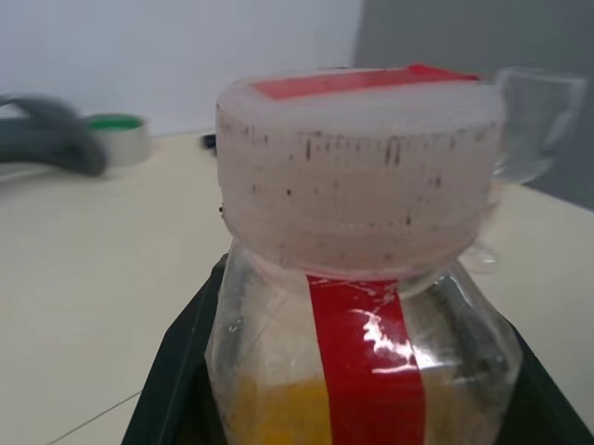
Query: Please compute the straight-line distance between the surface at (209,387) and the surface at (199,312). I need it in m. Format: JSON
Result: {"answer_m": 0.014}
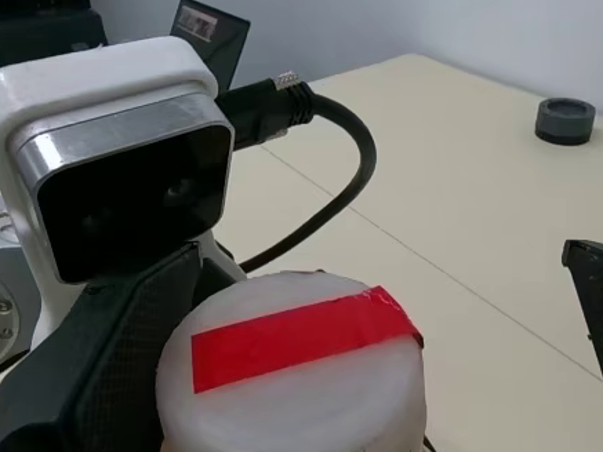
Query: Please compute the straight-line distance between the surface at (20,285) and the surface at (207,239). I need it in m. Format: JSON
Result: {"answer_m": 0.089}
